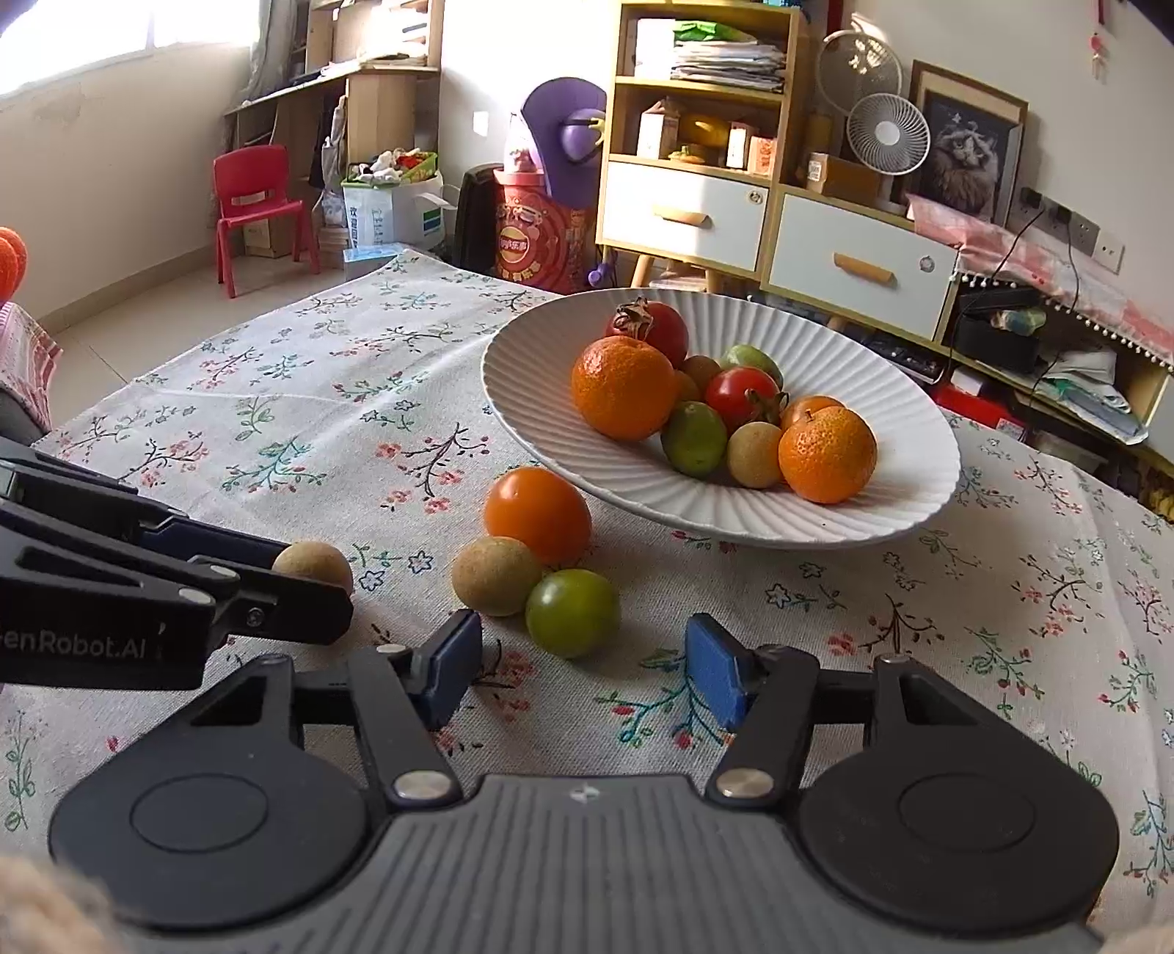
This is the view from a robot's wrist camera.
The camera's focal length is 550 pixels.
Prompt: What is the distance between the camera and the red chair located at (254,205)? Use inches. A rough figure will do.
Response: 60

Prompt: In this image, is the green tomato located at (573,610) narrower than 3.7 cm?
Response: Yes.

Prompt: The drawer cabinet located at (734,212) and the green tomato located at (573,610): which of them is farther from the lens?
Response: drawer cabinet

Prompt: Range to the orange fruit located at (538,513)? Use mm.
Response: 174

